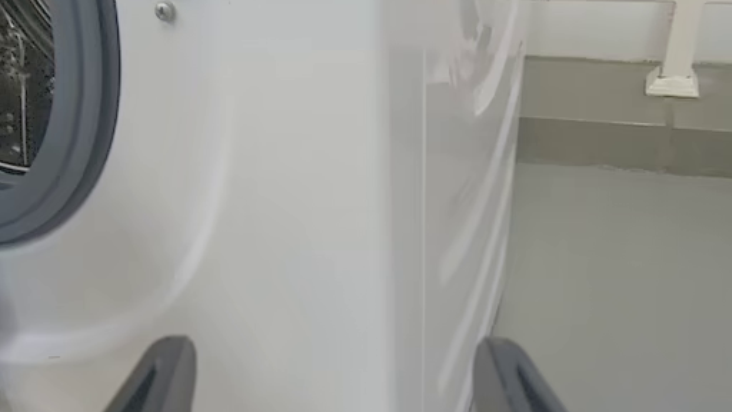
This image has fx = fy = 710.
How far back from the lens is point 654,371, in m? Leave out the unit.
0.681
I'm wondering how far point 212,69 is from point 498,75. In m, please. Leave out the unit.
0.257
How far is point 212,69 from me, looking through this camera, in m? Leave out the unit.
0.283
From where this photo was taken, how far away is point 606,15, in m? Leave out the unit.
1.075
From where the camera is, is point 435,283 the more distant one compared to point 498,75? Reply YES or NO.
NO
